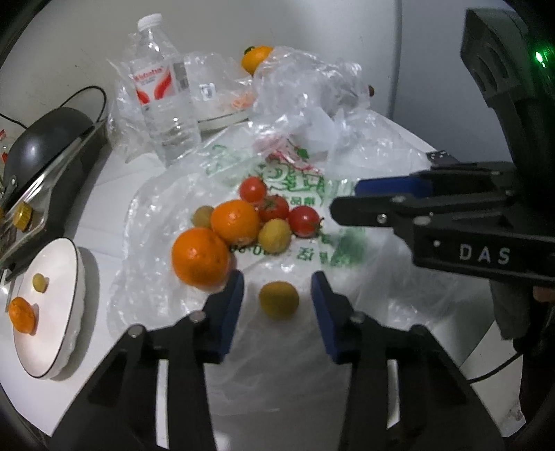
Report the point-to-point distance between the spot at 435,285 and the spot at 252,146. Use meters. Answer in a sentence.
The spot at 435,285 and the spot at 252,146 sit about 0.219 meters from each other.
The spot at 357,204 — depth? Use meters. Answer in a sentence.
The range from the camera to the spot at 357,204 is 0.115 meters.
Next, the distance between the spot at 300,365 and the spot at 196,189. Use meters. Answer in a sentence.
A string stretched from the spot at 300,365 to the spot at 196,189 would measure 0.183 meters.
